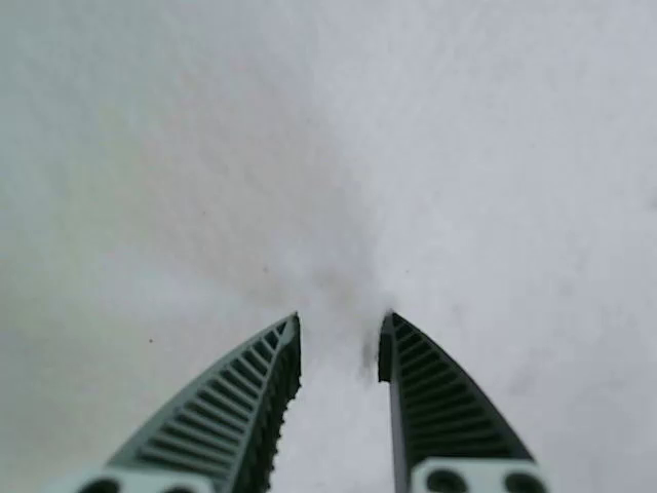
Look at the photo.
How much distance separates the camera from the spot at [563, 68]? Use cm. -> 13.8cm
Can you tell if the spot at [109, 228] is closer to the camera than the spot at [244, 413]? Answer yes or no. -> no
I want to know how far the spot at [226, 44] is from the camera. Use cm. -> 13.5cm
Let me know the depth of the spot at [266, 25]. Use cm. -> 13.3cm
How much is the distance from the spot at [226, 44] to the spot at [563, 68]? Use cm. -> 9.9cm
